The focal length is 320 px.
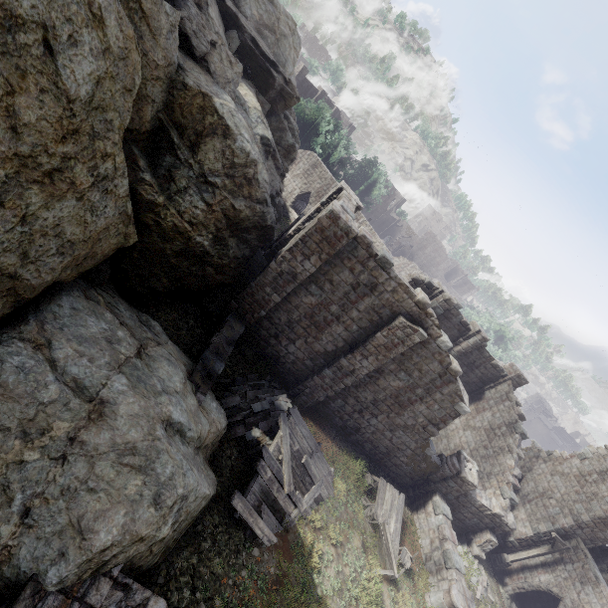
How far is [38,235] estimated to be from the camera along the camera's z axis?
6.43 meters

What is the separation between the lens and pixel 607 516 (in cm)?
1863

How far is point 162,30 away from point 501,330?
9051 cm

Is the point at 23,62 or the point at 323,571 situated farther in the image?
the point at 323,571

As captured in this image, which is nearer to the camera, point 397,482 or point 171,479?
point 171,479

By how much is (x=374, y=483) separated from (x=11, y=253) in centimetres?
1659

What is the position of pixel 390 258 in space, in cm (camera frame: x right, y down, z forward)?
(328, -173, 1205)

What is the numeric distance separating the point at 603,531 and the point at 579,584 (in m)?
3.39

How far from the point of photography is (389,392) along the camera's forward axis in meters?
14.9

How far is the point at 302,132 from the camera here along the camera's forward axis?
41.5 metres

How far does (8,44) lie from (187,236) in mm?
5888

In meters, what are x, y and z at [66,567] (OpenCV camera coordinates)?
(-4.05, 4.50, 5.42)

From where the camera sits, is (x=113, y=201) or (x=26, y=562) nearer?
(x=26, y=562)

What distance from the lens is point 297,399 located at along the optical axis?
15.2 m

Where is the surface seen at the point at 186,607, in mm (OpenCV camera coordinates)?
(-2647, 6860, 7194)

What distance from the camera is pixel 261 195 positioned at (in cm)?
1135

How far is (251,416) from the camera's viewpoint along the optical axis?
12.0 meters

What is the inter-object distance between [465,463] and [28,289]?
64.8ft

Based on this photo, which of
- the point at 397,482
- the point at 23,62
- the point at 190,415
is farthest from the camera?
the point at 397,482

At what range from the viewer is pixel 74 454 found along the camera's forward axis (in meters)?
6.17

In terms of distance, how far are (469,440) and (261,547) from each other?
19.1 meters

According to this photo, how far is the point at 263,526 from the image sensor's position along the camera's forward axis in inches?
380

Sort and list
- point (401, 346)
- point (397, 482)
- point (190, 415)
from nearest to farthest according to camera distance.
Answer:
point (190, 415) → point (401, 346) → point (397, 482)
